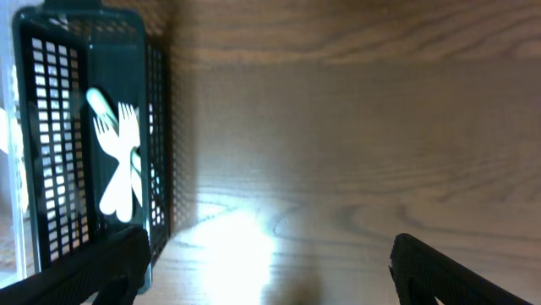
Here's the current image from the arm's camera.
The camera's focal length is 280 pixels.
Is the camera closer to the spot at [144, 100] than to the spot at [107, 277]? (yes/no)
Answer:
No
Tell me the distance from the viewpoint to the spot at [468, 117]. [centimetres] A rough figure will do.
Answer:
34
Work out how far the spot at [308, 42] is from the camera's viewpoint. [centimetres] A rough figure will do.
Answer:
33
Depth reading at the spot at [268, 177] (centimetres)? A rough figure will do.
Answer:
36
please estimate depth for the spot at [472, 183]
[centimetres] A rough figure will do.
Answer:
35
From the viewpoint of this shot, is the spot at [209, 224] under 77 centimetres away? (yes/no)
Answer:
Yes
